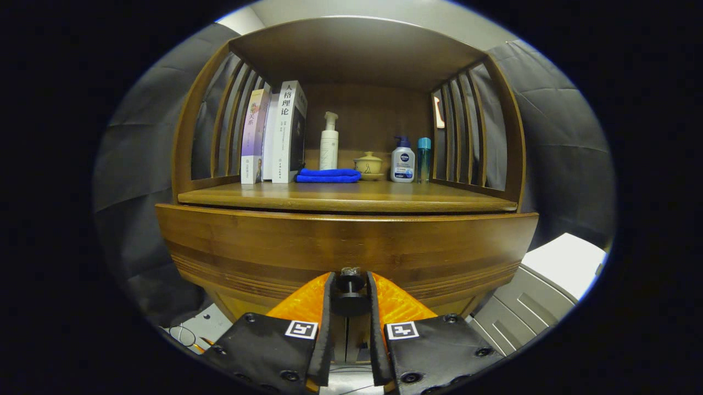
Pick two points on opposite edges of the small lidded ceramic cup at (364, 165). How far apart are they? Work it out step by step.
True span ~ 6.6 cm
Edges: (354, 166), (382, 165)
Span in the image = sqrt((382 - 354)**2 + (166 - 165)**2) = 28 px
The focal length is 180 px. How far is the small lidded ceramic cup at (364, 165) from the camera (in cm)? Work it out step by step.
Distance = focal length * true span / span in the image = 180 * 6.6 / 28 = 42.4 cm
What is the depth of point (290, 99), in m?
0.283
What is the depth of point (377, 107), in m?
0.462
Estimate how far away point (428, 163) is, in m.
0.429
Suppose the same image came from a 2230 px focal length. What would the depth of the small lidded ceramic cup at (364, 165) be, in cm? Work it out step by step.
Distance = focal length * true span / span in the image = 2230 * 6.6 / 28 = 525.6 cm
